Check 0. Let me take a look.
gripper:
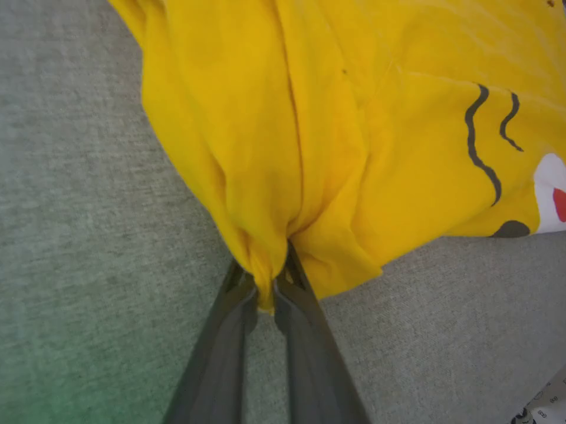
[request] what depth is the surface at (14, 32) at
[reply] 8.0 centimeters.
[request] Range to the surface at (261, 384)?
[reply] 9.6 centimeters.
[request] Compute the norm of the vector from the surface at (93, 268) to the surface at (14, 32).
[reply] 7.6 centimeters.
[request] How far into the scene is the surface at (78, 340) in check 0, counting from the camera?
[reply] 7.7 centimeters.
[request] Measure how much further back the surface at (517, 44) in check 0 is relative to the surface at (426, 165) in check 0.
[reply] 6.8 centimeters.
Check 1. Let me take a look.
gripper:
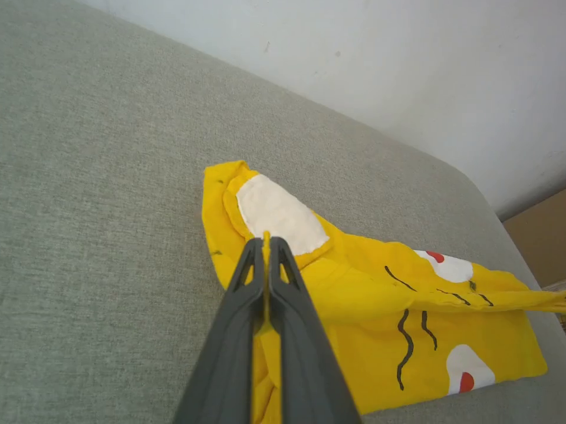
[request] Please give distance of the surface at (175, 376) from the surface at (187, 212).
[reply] 10.6 centimeters.
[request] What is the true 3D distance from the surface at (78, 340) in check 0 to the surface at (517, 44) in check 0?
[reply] 30.2 centimeters.
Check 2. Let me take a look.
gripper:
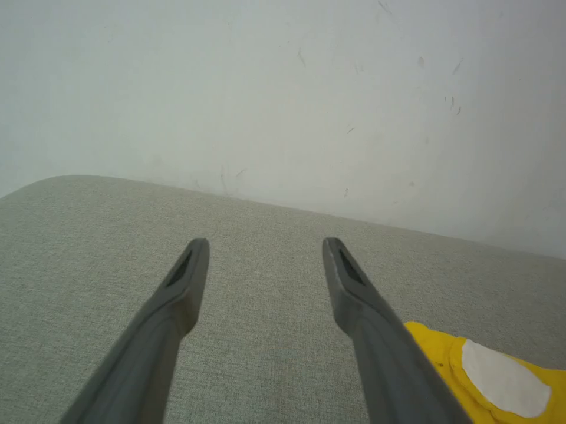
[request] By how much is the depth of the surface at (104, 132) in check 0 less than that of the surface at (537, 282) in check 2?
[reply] 32.5 centimeters.
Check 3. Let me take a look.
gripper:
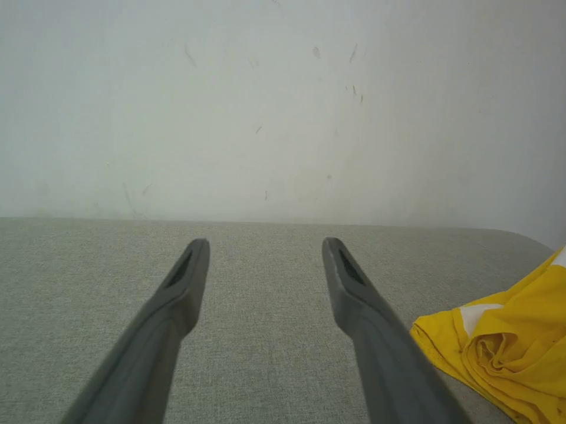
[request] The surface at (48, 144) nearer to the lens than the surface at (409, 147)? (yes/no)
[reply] Yes.
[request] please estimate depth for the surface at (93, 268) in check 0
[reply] 8.0 centimeters.
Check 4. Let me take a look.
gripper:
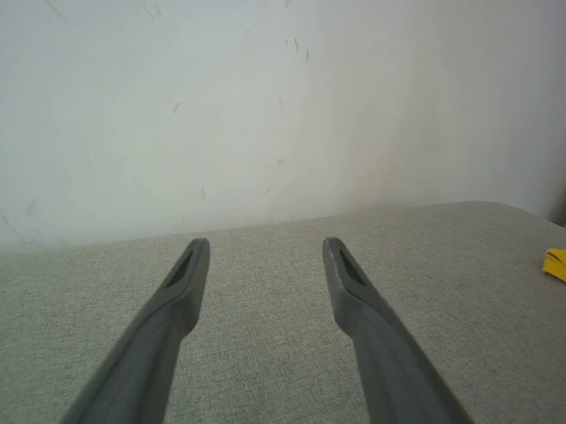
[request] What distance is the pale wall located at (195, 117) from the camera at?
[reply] 39.2 centimeters.
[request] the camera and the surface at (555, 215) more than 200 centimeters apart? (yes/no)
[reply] No.
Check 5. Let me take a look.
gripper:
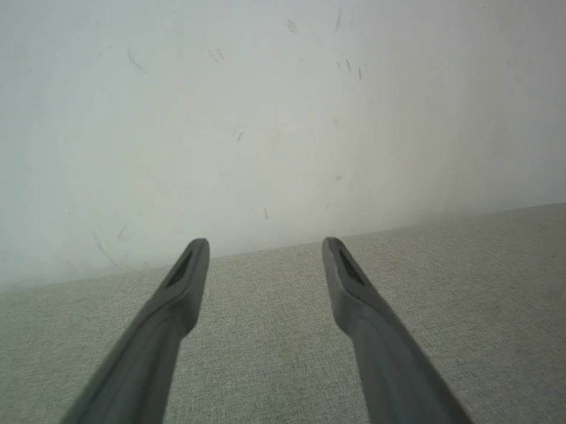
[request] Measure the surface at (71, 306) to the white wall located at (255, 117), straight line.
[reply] 31.3 centimeters.
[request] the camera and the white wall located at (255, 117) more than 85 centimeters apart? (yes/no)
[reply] No.
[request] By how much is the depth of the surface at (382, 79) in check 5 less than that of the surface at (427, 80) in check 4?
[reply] 6.7 centimeters.
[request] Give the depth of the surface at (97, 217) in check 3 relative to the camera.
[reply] 55.4 centimeters.
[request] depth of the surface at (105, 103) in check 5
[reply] 36.3 centimeters.
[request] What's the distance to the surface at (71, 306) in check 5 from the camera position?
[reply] 28.8 centimeters.
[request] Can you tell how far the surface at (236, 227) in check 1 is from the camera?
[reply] 18.0 centimeters.
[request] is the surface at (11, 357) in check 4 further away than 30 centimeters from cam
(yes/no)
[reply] No.
